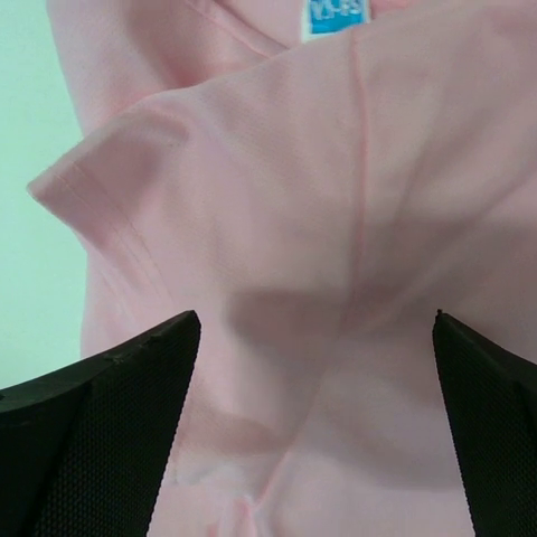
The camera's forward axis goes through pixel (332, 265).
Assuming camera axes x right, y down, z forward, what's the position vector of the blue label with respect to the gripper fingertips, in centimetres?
(0.5, -9.9, -0.5)

